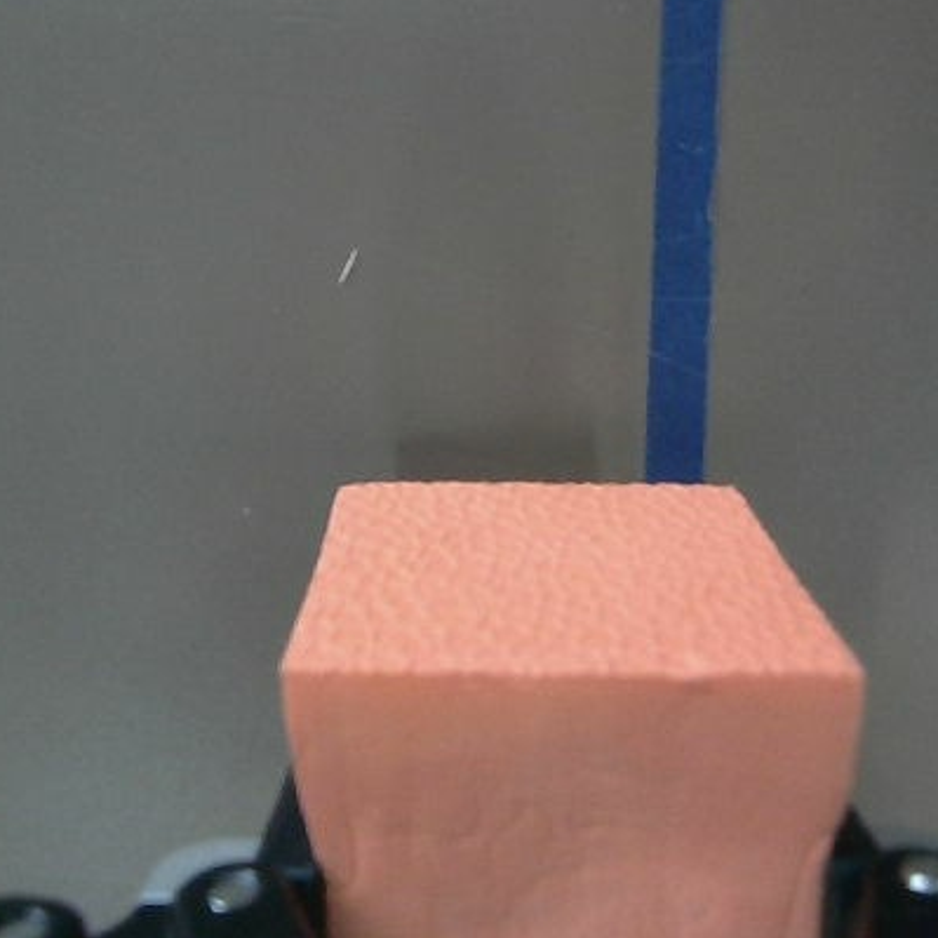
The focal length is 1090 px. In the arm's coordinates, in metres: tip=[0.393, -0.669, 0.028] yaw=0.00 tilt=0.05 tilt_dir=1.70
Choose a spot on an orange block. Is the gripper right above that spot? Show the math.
Orange block: pixel (577, 699)
Spot straight below the gripper: (544, 772)
Error right in the image ≈ 0.002 m
Error up in the image ≈ 0.026 m
Image right, in the arm's axes = (cos(yaw), sin(yaw)) = (cos(0.00), sin(0.00)) = (1.000, 0.000)
Image up, in the arm's axes = (-sin(yaw), cos(yaw)) = (0.000, 1.000)
Move = error right × image right + error up × image up = 0.002 × (1.000, 0.000) + 0.026 × (0.000, 1.000) = (0.002, 0.026) m
New position = tip + move = (0.393, -0.669) + (0.002, 0.026) = (0.395, -0.643) m
Distance to move = √(0.002² + 0.026²) = 0.026 m
Lined up (within 0.02 m)? 0.026 ≥ 0.02, so no
